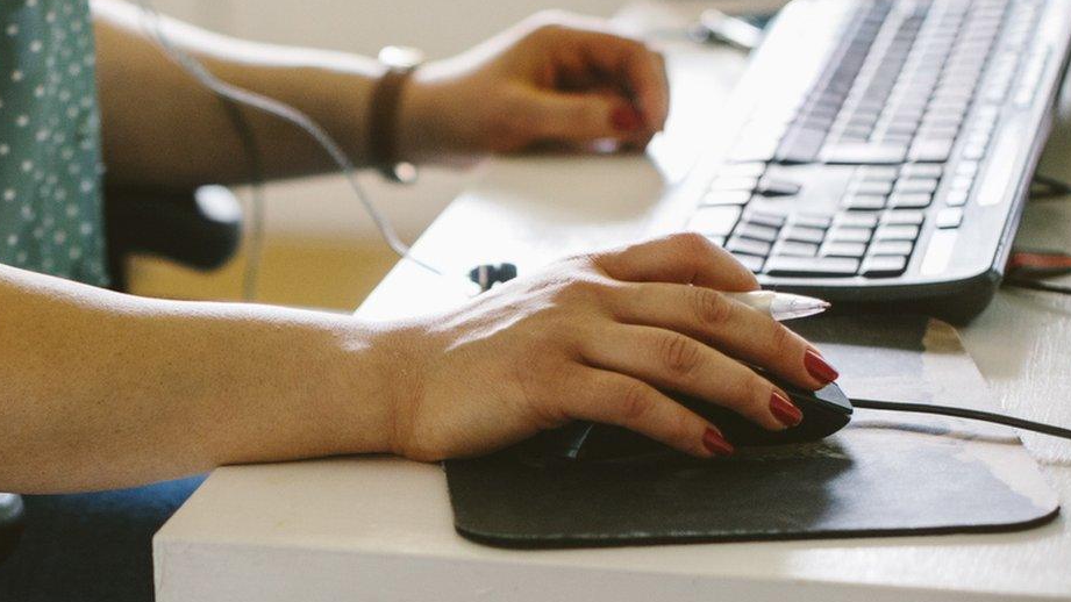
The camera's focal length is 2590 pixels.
The computer mouse appears at a camera distance of 117 cm.
Straight-line distance, the computer mouse @ (722,418) to the computer keyboard @ (890,140): 38 cm.
Looking through the camera, the computer keyboard is about 149 cm away.
